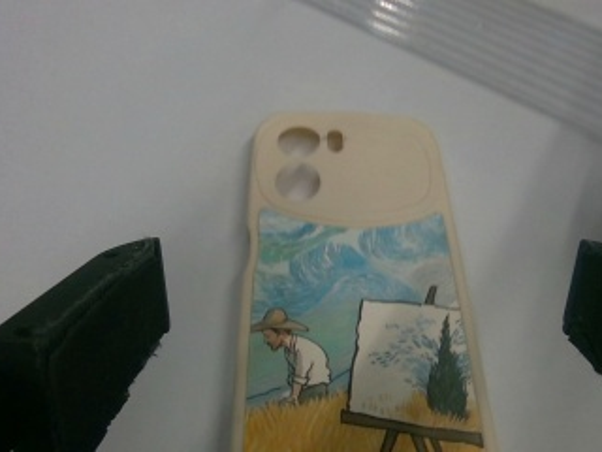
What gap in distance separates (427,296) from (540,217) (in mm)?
75

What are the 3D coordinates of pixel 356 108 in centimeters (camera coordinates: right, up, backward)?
(2.8, 5.9, -20.2)

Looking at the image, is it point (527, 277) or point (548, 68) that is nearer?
point (527, 277)

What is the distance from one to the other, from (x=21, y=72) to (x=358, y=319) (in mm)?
198

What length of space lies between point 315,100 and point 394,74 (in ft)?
0.157

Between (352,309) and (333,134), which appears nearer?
(352,309)

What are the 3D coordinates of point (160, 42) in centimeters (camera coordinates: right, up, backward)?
(-7.3, 9.7, -22.0)

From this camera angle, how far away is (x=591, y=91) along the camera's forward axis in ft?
0.701

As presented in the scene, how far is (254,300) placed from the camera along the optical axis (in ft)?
0.462

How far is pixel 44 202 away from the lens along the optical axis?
171 mm

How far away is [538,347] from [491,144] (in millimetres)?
98

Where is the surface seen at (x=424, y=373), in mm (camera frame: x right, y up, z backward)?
(40, -48, -129)

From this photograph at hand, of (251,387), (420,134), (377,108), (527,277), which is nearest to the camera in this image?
(251,387)

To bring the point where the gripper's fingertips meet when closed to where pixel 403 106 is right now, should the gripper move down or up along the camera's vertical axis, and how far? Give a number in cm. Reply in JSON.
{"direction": "up", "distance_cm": 6.8}

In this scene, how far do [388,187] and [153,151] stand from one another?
4.09 inches

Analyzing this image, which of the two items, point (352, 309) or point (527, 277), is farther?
point (527, 277)

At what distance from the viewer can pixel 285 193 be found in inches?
6.70

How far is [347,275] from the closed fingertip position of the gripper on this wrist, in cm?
3.4

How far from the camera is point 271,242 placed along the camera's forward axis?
152 mm

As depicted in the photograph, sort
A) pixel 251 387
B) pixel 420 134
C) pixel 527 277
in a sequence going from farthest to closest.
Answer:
pixel 420 134 → pixel 527 277 → pixel 251 387

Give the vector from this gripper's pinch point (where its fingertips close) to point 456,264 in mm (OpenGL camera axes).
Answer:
(41, -7, -37)

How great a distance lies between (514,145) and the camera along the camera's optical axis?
0.193 meters

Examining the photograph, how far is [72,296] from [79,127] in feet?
0.487

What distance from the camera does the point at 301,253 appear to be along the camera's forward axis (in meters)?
0.150

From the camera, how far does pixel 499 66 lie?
0.722 ft

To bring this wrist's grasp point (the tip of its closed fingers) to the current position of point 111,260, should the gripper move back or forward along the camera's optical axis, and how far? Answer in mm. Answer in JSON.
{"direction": "back", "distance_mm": 34}

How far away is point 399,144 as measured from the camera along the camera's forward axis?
17.8 cm
